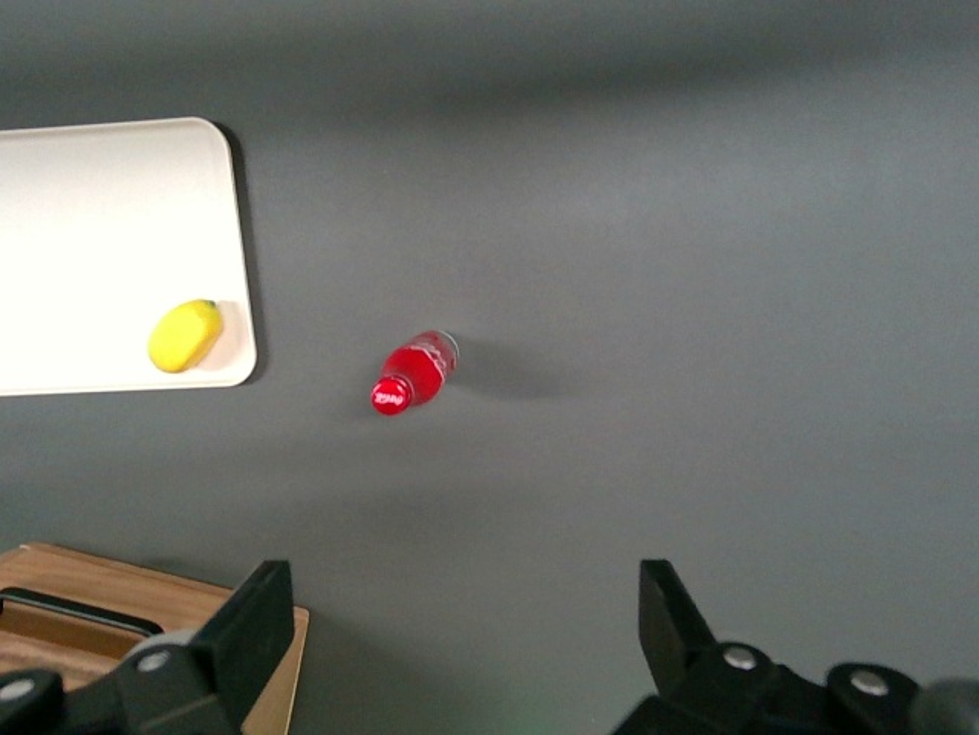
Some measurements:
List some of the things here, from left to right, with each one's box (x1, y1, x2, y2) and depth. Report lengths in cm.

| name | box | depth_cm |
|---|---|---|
| white tray | [0, 118, 257, 395] | 60.2 |
| brown wooden box | [0, 544, 309, 735] | 53.6 |
| yellow mango | [148, 299, 223, 374] | 57.3 |
| red bottle | [372, 331, 459, 415] | 46.4 |

